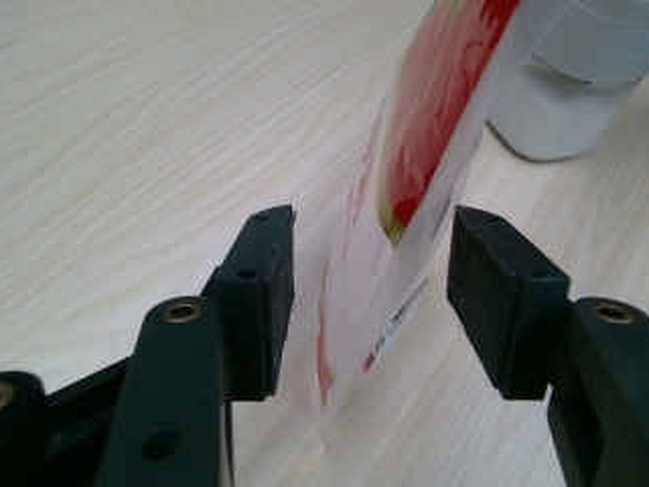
[request] Range to the surface at (55, 179), in millimetres?
[reply] Roughly 257 mm.
[request] What's the z-distance of the white container at (574, 92) from the camera, in millimetres?
[reply] Roughly 260 mm.
[request] Which is nearer to us in this shot, the surface at (145, 240) or the surface at (47, 145)?
[reply] The surface at (145, 240).
[request] Give me the depth of the surface at (260, 404). I need it in millimetres.
[reply] Roughly 192 mm.
[request] Say the depth of the surface at (625, 354). I need it in millimetres.
[reply] Roughly 61 mm.
[request] how far away is the surface at (153, 274) from the camera in this shot
I need it in millimetres.
[reply] Roughly 226 mm.
[request] Estimate depth: the surface at (317, 212). I need it in millimetres.
[reply] Roughly 260 mm.
